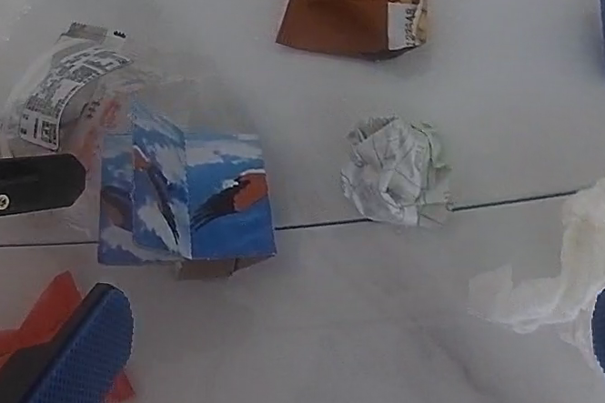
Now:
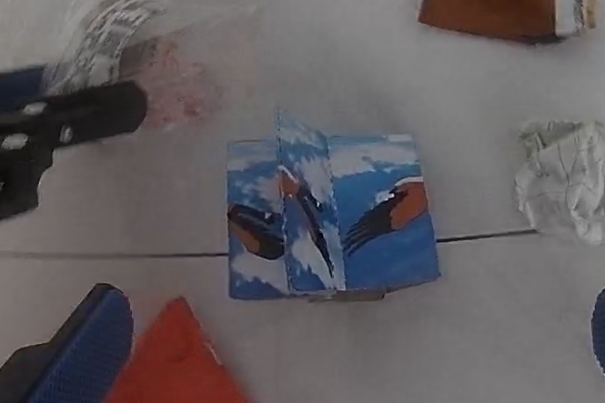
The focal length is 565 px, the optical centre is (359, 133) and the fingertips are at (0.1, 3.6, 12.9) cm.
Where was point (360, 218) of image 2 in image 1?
[207, 199]
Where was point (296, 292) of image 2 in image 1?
[146, 254]
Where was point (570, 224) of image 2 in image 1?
[385, 206]
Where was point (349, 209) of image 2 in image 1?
[198, 192]
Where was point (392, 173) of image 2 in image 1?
[238, 165]
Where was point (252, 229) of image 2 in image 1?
[118, 206]
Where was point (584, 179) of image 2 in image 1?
[396, 166]
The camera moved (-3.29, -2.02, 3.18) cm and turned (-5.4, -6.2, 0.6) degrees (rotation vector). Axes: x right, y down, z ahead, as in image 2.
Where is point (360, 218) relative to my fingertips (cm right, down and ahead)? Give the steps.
In image 1: (207, 199)
Lens distortion: small
Without the rotation = (207, 199) rotated by (5.4, 6.2, -0.6) degrees = (272, 146)
Shift in x = 272 - 360 = -88 px
Pixels from centre = 272 - 359 = -87 px
Depth = (focal length · move right - pixels from centre · move ahead) / shift = (565 · (-3.29) - (-87) · 3.18) / (-88) = (-1858.85 - (-276.66)) / (-88) = -1582.19 / (-88) = 18.0 cm
Right of the camera = (x - centre x) · depth / focal length = (360 - 359) · 18.0 / 565 = 0.0 cm
Down from the camera = (y - centre y) · depth / focal length = (218 - 133) · 18.0 / 565 = 2.7 cm
From the fingertips = (right, down, depth) - fingertips = (0.0, 2.7, 18.0) - (0.1, 3.6, 12.9) = (-0.1, -0.9, 5.1) cm
Is that point where the fingertips would close? no
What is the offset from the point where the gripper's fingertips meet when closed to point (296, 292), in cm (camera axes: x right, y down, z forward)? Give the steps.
In image 1: (146, 254)
Lens distortion: noticeable, but triangulation still works here
Without the rotation = (146, 254) rotated by (5.4, 6.2, -0.6) degrees = (217, 198)
Shift in y = 198 - 292 = -94 px
Pixels from centre = 198 - 133 = 65 px
Depth = (focal length · move down - pixels from centre · move ahead) / shift = (565 · (-2.02) - 65 · 3.18) / (-94) = (-1141.3 - 206.7) / (-94) = -1348 / (-94) = 14.3 cm
Right of the camera ≈ -1.7 cm
Down from the camera ≈ 4.2 cm
From the fingertips = (right, down, depth) - fingertips = (-1.7, 4.2, 14.3) - (0.1, 3.6, 12.9) = (-1.8, 0.6, 1.4) cm
Is that point where the fingertips would close? maybe
